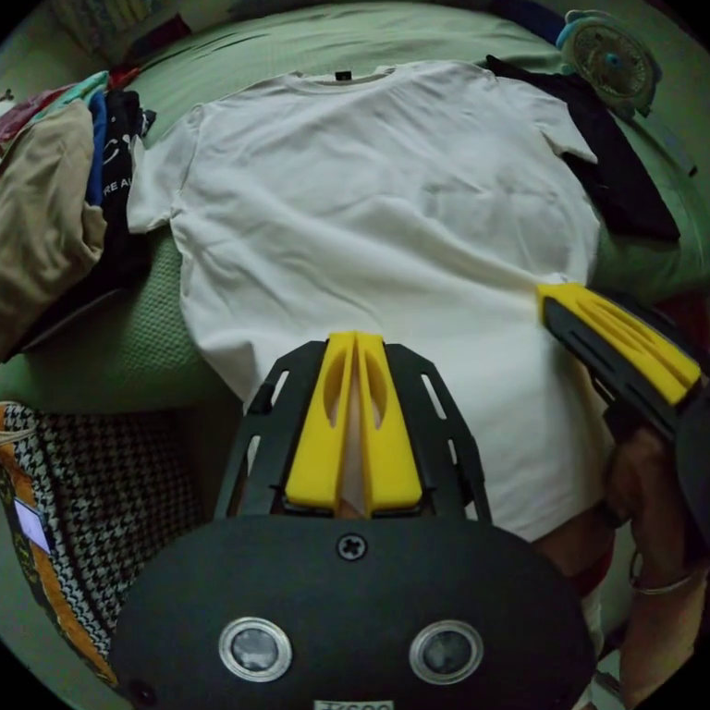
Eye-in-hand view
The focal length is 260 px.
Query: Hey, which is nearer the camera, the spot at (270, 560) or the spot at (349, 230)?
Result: The spot at (270, 560).
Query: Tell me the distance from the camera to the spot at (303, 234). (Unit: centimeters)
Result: About 22.4 centimetres.
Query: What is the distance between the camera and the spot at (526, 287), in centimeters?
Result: About 20.9 centimetres.
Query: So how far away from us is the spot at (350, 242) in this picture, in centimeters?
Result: About 22.0 centimetres.
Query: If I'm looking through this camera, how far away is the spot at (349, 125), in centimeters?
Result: About 23.7 centimetres.
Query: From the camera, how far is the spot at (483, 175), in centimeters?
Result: About 22.1 centimetres.
